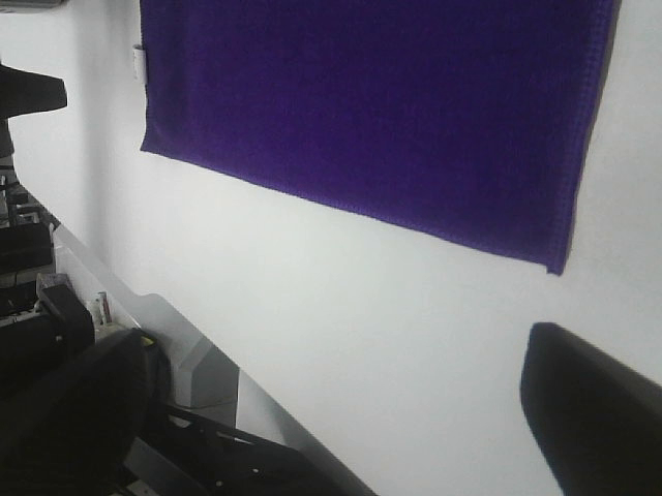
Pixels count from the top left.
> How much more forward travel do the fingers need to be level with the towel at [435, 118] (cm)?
12.3 cm.
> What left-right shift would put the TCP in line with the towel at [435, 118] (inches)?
Right: 1.9 in.
